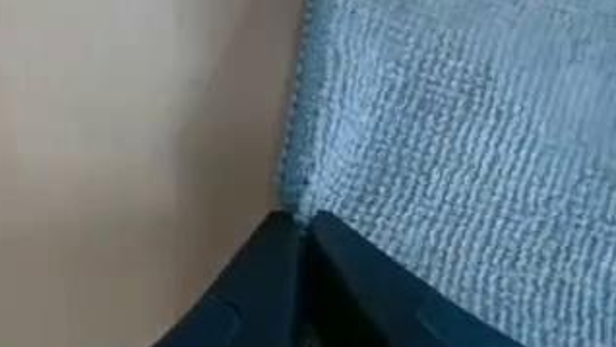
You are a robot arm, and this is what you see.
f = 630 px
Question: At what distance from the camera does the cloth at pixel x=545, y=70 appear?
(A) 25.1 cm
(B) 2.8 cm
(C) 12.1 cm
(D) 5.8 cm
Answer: (C)

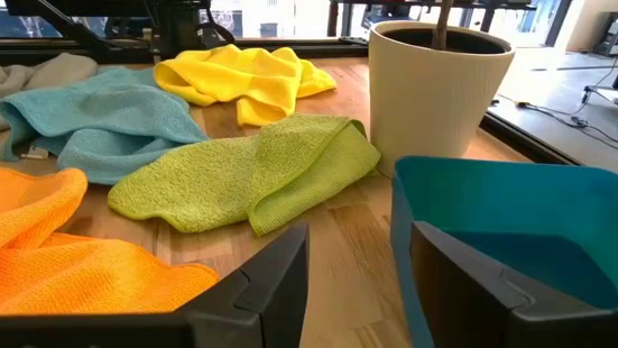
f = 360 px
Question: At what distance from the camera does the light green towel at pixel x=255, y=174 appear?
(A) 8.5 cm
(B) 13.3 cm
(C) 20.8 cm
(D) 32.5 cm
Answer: (D)

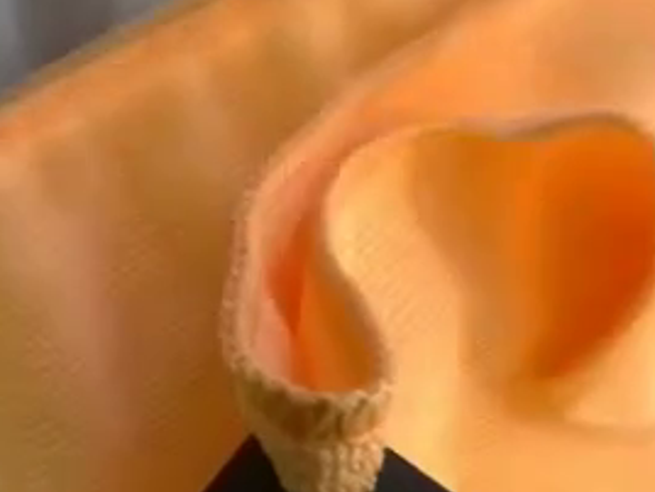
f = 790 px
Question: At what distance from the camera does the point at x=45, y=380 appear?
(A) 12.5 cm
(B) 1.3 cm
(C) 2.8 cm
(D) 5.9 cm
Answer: (A)

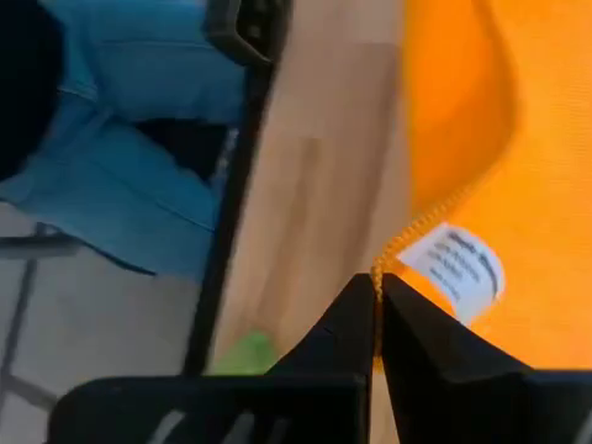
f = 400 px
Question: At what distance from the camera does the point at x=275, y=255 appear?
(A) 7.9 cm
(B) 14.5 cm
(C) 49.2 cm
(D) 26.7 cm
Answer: (D)

